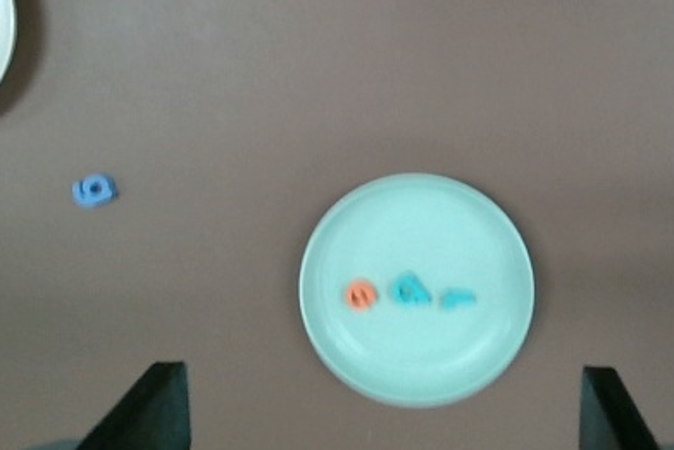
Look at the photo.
fingertip-to-green plate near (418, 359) distance: 0.444 m
